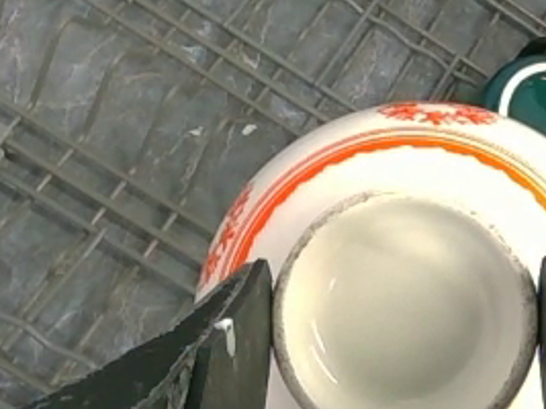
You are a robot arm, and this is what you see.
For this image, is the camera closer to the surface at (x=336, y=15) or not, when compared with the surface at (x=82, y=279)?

No

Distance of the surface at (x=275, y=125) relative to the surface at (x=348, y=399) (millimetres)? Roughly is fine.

That's roughly 301 mm.

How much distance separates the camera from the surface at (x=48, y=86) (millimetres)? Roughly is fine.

Roughly 422 mm.

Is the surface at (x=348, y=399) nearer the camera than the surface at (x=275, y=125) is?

Yes

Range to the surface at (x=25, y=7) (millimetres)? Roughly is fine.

Estimated at 434 mm.

